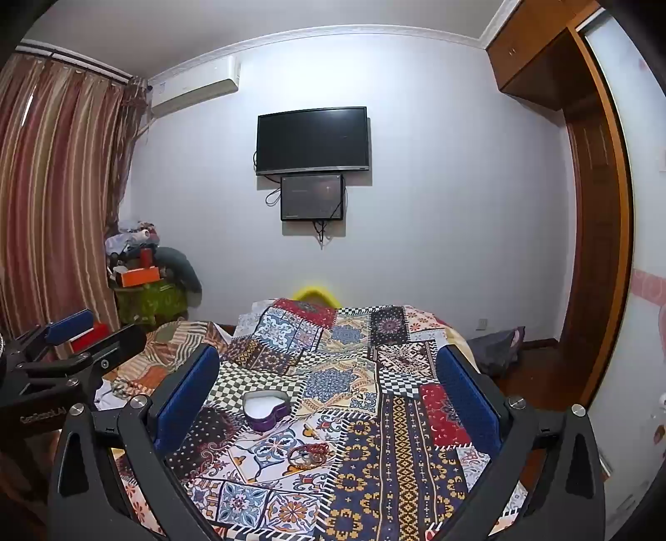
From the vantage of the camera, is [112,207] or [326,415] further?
[112,207]

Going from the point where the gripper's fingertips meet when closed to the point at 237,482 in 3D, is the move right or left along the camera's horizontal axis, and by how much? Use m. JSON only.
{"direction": "left", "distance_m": 0.114}

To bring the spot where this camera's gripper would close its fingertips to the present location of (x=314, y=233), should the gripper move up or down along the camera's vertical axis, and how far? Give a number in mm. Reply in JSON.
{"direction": "up", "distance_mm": 302}

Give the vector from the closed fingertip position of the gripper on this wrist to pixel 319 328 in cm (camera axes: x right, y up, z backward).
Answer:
(-1.7, -16.0, -80.0)

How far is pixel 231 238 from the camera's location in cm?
171.5

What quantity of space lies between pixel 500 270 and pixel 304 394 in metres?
1.633

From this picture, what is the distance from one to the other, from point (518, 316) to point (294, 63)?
2.513 meters

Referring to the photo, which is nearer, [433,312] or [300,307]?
[300,307]

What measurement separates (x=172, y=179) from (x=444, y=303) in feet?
7.323

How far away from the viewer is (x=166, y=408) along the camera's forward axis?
0.067m

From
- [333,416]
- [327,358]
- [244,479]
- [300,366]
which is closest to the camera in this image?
[244,479]

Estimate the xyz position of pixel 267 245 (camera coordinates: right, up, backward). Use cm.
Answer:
(-38.1, 19.7, -169.1)

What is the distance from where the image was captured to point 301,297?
1720 mm

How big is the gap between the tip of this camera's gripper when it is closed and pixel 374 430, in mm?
349

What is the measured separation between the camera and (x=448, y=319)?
5.326 feet

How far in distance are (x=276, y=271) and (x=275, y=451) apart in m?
1.450

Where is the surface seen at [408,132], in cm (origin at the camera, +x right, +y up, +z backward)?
(54.1, 91.7, -141.6)

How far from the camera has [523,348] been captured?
5.155 feet

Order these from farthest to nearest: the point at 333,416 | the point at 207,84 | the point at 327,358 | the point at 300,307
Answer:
the point at 207,84 > the point at 300,307 > the point at 327,358 > the point at 333,416

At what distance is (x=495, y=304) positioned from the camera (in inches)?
60.98

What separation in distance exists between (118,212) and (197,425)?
219.1 centimetres

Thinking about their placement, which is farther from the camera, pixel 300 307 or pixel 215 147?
pixel 215 147

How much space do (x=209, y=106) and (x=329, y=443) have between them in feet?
7.137

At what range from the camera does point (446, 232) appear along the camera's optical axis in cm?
151.1

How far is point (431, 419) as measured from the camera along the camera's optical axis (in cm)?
38.8

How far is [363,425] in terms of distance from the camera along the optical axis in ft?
1.271

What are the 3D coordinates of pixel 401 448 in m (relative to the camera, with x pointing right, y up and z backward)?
(0.121, -0.273, -0.324)
